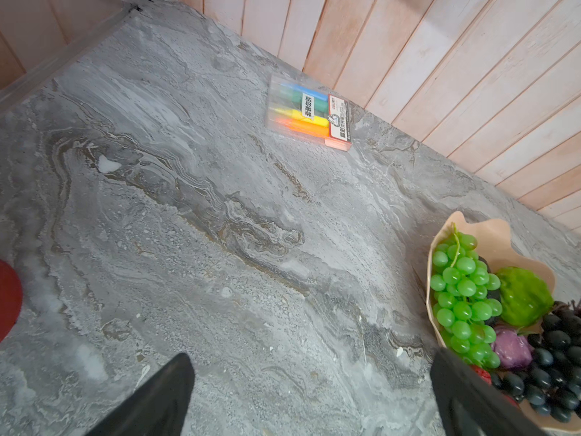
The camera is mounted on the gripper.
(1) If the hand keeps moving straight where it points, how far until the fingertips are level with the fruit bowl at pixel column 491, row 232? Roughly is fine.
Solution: 245 mm
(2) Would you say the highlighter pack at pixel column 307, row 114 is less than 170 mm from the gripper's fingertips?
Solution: no
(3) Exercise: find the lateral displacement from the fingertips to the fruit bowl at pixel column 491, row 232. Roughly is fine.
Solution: right 258 mm
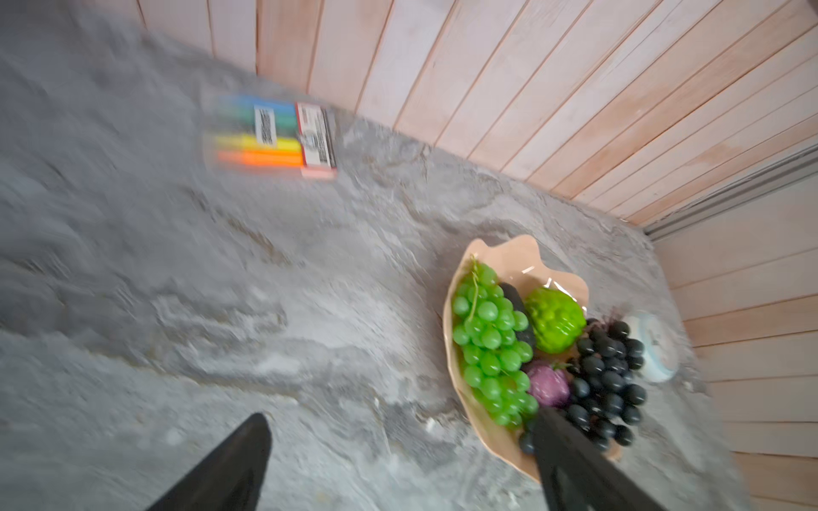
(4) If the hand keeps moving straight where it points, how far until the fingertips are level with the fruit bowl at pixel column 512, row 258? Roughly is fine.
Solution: 256 mm
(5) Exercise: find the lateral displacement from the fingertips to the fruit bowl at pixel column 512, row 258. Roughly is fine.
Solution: right 137 mm
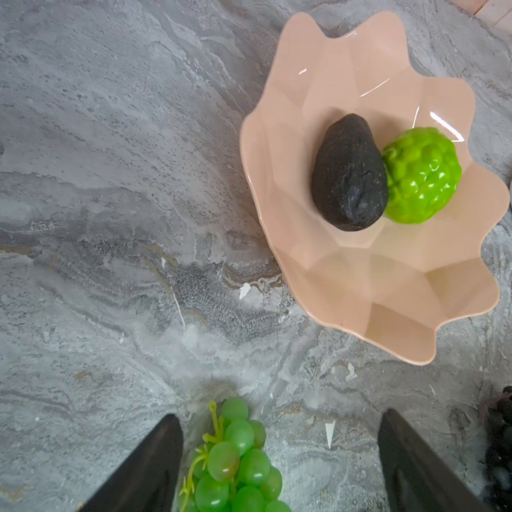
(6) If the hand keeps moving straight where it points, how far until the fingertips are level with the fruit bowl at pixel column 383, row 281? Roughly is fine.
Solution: 157 mm
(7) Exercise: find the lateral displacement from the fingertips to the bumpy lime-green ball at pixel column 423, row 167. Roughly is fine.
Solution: right 105 mm
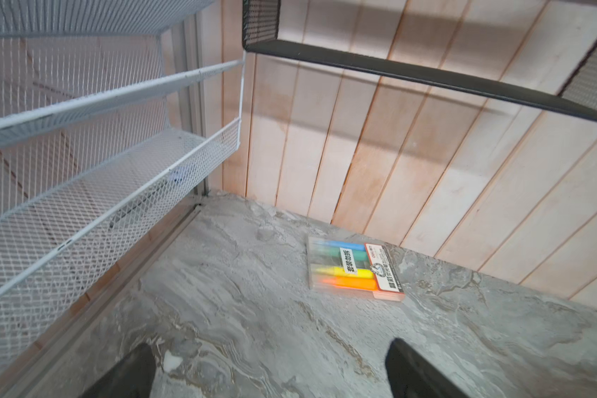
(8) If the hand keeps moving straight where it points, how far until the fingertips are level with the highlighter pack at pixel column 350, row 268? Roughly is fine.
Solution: 221 mm
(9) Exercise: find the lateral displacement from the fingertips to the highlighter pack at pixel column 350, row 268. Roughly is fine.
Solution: right 119 mm
